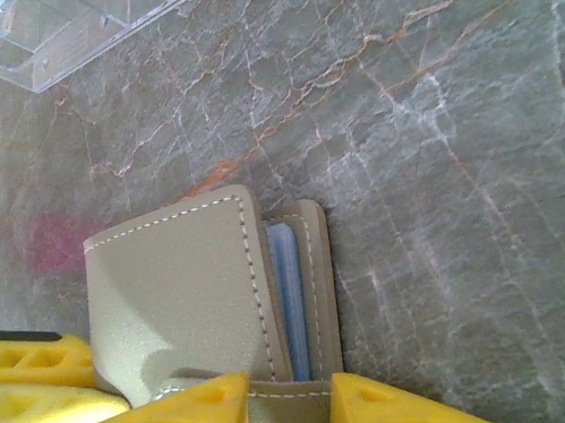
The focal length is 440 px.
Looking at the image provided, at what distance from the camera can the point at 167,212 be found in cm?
10.7

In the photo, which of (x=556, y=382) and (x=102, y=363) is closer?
(x=556, y=382)

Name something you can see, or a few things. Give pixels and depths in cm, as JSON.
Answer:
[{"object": "covers", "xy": [174, 290], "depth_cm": 10.4}]

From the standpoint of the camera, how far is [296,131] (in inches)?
4.30

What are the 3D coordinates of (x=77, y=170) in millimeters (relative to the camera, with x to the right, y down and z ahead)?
(-89, -18, 195)

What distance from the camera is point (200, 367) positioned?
10.0 centimetres

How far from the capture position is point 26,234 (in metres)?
0.235

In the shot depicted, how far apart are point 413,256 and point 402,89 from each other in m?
0.034

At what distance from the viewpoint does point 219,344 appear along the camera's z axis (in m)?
0.097

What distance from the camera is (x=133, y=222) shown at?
0.113 meters

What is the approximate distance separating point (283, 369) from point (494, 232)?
4.9 centimetres

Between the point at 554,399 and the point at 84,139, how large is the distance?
0.188m

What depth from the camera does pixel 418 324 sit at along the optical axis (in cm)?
8.5

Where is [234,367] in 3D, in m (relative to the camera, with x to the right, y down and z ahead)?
(-0.010, 0.034, 0.095)

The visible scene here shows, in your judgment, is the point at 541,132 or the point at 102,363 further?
the point at 102,363

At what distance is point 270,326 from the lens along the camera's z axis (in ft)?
0.302

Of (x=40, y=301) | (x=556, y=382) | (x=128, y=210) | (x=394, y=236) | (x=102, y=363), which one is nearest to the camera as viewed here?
(x=556, y=382)

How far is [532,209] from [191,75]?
10.6cm
